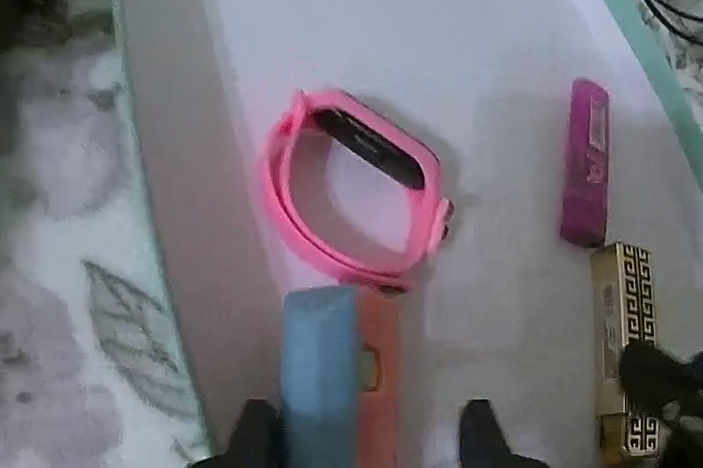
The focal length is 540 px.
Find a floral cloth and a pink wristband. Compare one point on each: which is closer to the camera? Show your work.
Floral cloth: at (31, 400), depth ≈ 12.7 cm
Pink wristband: at (329, 111), depth ≈ 15.8 cm
Comparison: 12.7 < 15.8
Answer: floral cloth
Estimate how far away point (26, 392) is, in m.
0.13
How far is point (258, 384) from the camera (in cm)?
14.7
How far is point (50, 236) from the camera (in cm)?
14.1
